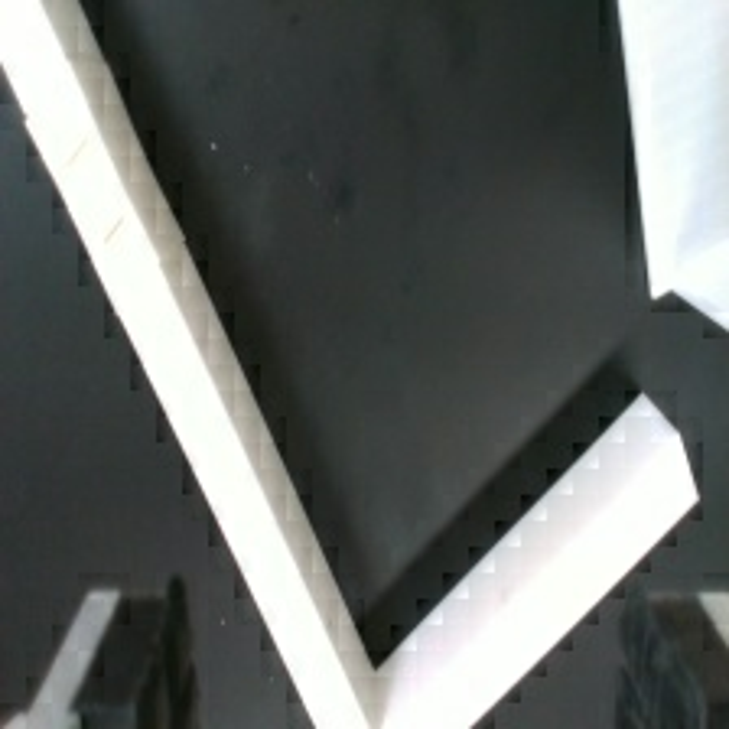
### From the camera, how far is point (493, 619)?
Around 23.1 cm.

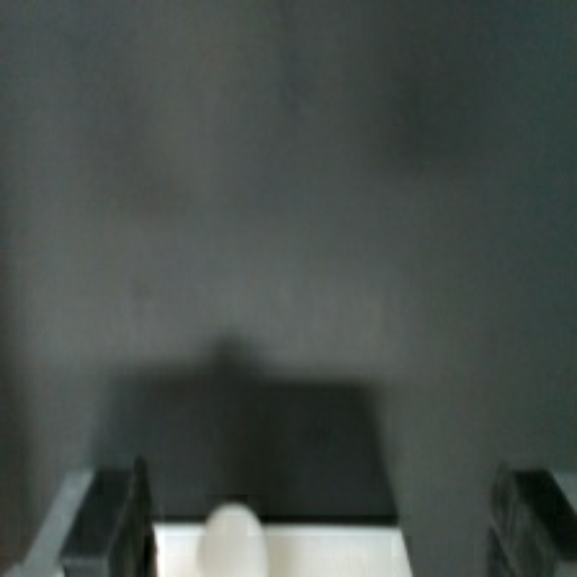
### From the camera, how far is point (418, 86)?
Around 9.8 cm.

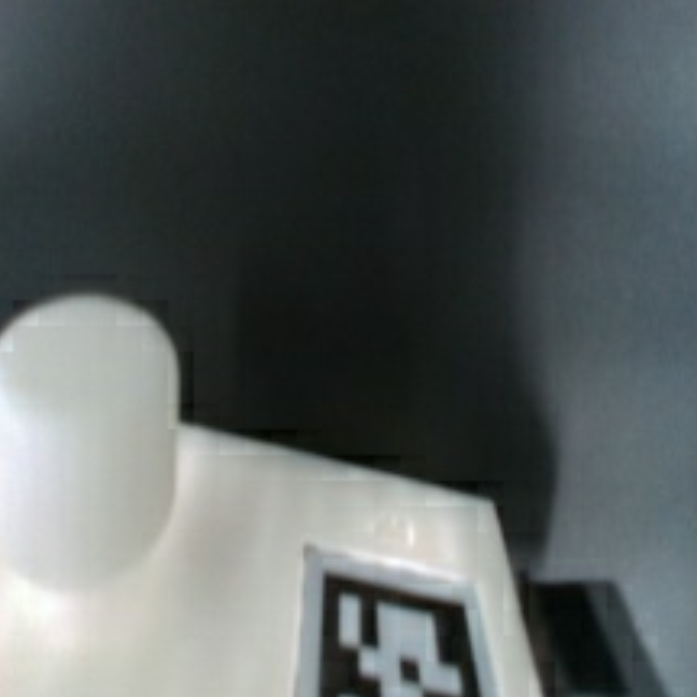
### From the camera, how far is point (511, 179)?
Around 9.0 cm.

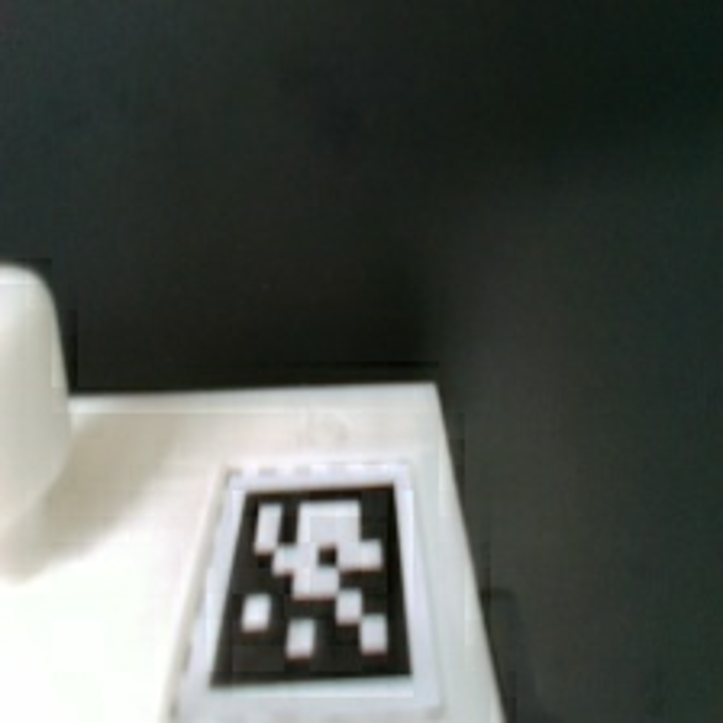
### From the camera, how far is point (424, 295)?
Around 9.6 cm.

